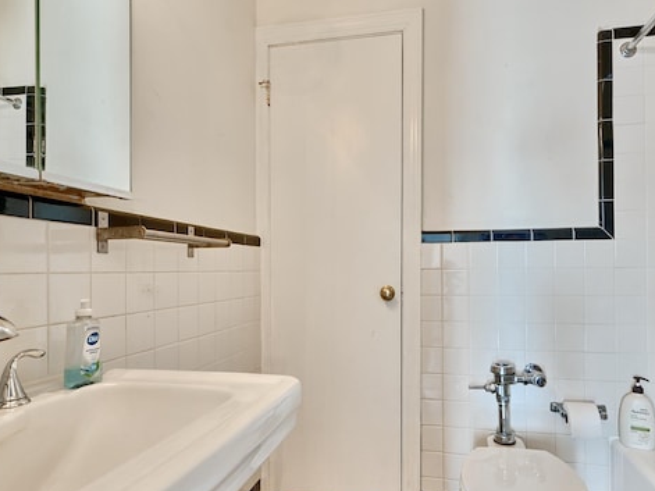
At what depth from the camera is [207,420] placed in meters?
0.66

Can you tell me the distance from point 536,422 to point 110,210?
63.7 inches

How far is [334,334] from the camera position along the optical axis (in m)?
1.79

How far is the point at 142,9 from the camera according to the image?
4.12 ft

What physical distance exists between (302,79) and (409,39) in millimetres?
481

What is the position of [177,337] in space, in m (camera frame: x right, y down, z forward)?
(-0.46, 0.28, 1.34)

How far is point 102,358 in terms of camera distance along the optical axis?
1.07m

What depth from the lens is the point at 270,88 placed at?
1.89m

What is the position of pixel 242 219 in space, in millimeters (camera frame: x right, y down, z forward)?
(-342, -108, 1770)

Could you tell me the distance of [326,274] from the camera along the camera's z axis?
5.93 feet

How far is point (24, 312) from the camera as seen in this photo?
90 cm

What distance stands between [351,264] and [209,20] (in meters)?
1.06

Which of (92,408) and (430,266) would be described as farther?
(430,266)

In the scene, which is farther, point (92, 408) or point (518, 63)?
point (518, 63)

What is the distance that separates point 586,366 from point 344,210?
1.12 metres

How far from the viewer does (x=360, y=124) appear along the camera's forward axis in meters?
1.77

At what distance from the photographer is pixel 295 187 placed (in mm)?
1850

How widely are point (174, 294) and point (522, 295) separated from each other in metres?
1.25

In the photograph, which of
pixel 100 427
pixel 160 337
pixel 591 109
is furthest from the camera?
pixel 591 109

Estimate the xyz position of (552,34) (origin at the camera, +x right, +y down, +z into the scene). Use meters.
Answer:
(0.88, -0.82, 1.59)

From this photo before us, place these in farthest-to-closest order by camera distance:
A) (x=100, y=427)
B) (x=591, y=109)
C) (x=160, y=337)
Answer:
(x=591, y=109), (x=160, y=337), (x=100, y=427)

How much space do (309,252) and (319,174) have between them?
34cm
